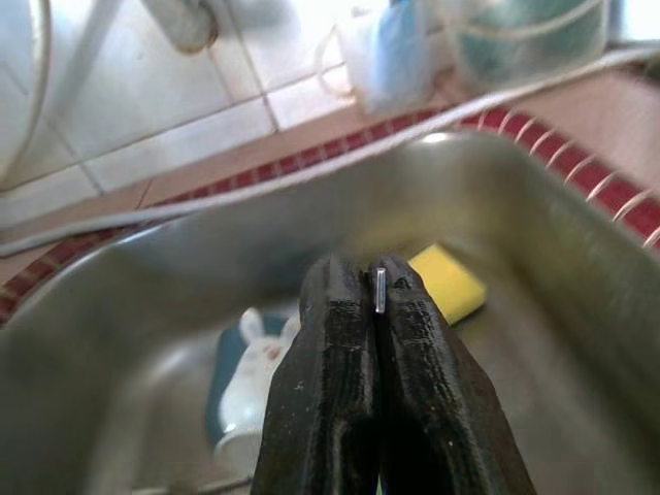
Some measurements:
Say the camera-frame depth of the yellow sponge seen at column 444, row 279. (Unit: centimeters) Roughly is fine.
Around 36 cm.

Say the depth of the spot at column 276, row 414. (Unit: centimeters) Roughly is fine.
Around 6 cm.

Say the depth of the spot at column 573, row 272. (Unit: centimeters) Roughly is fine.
Around 24 cm.

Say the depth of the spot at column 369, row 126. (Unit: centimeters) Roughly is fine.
Around 34 cm.

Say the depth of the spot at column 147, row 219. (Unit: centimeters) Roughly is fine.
Around 35 cm.

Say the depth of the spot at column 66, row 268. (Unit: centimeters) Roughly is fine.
Around 34 cm.

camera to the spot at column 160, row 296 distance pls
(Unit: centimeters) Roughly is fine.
Around 38 cm.

